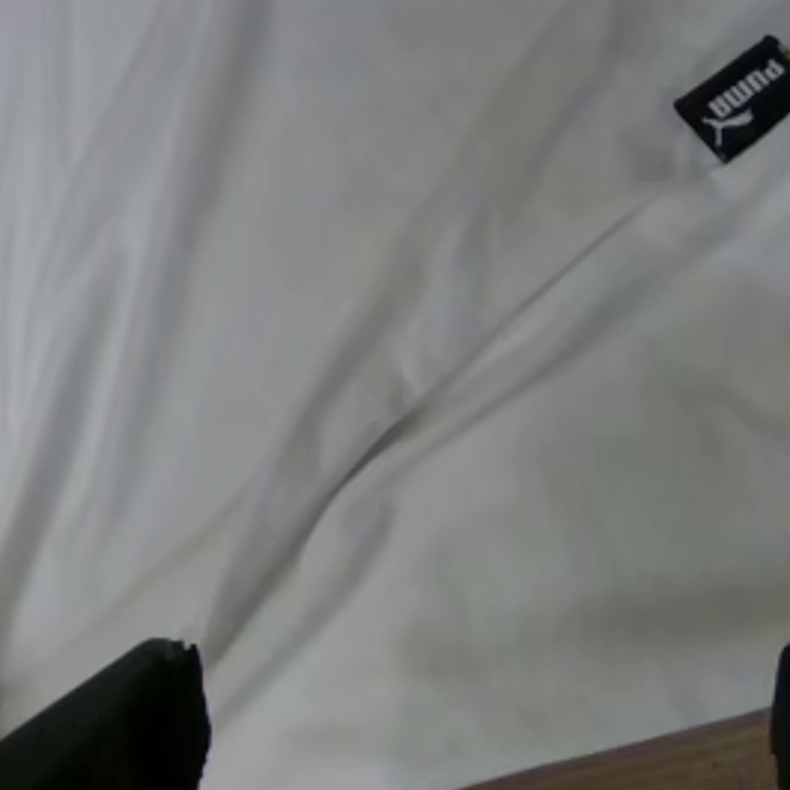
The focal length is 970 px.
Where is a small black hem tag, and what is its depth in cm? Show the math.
Location: (746, 93)
Endpoints: (699, 135), (788, 61)
Span in the image = sqrt((788 - 699)^2 + (135 - 61)^2) = 116 px
Actual span ≈ 1.5 cm
Depth = focal length * actual span / span in the image = 970 * 1.5 / 116 = 12.5 cm
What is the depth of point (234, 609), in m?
0.26
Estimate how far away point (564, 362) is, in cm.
17.6
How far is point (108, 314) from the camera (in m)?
0.28
